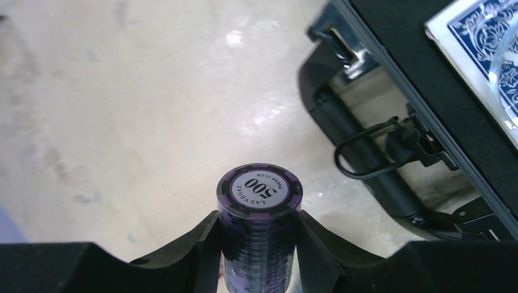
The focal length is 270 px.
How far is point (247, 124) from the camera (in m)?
0.214
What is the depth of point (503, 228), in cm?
11.8
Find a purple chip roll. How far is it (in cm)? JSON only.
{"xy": [259, 188], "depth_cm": 11.7}
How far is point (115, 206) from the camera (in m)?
0.344
